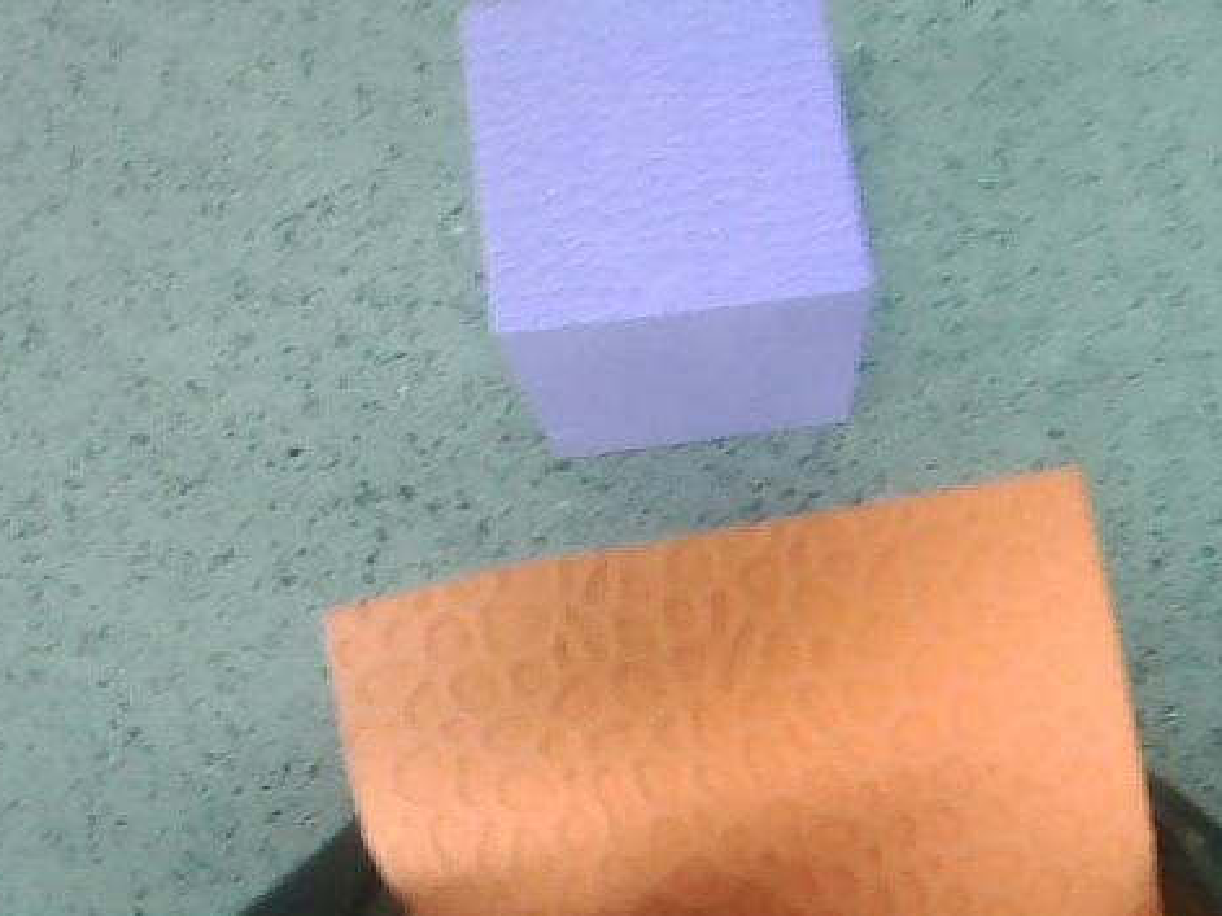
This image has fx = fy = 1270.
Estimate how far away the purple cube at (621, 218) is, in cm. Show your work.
Real span ≈ 5.9 cm
Edge pixels: (484, 234), (855, 192)
Span in the image = sqrt((855 - 484)^2 + (234 - 192)^2) = 373 px
Depth = focal length * real span / span in the image = 1270 * 5.9 / 373 = 20.1 cm
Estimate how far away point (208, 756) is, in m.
0.240
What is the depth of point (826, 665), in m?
0.099
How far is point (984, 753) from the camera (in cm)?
9.9
